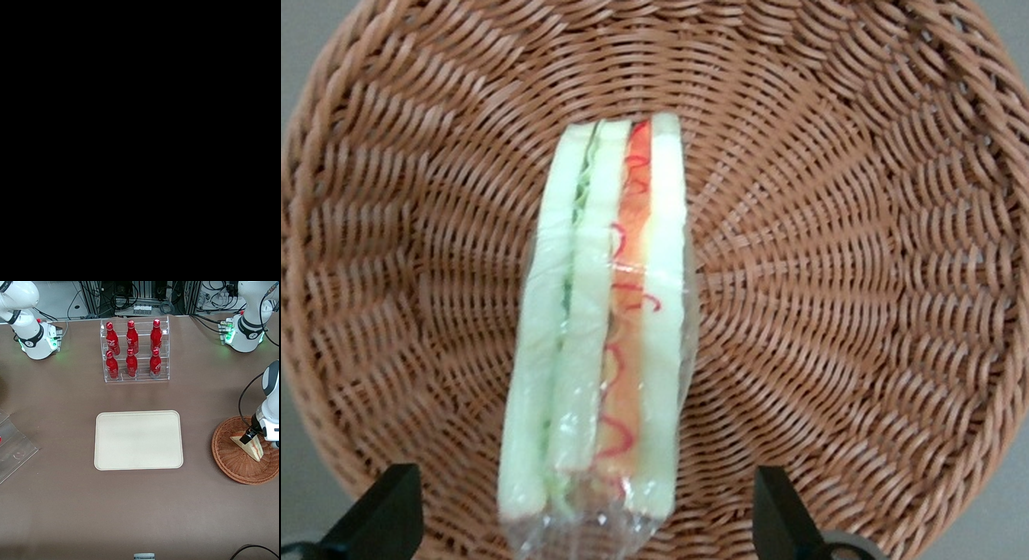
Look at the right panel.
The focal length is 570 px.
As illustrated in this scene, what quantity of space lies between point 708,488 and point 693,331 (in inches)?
4.62

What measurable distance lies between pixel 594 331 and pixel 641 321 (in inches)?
0.56

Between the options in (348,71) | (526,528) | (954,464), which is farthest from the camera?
(954,464)

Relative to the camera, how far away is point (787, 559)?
4.56 inches

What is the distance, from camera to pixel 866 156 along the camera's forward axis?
24.8 centimetres

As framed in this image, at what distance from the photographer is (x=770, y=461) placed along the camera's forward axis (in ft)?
0.865

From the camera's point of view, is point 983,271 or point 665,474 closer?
point 665,474

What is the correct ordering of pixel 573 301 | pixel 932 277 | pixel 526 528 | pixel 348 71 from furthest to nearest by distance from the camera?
pixel 932 277 → pixel 348 71 → pixel 573 301 → pixel 526 528

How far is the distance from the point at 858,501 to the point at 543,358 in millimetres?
162

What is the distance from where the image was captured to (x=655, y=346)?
163 millimetres

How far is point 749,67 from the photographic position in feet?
0.790

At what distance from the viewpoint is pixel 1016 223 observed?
21.1 centimetres

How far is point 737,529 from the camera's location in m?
0.255

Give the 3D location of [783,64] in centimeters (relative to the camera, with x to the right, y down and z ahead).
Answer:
(5.5, -9.2, 24.4)

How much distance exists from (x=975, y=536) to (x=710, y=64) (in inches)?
10.39

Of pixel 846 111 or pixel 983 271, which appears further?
pixel 846 111

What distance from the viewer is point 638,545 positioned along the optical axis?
150mm

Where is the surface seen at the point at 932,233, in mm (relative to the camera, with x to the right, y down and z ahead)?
(116, -19, 240)

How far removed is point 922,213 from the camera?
0.242 metres

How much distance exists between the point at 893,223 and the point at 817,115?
0.058m

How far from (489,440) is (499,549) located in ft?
0.155

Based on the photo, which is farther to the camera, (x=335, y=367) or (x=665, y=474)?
(x=335, y=367)

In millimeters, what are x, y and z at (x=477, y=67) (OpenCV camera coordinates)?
(-74, -88, 231)
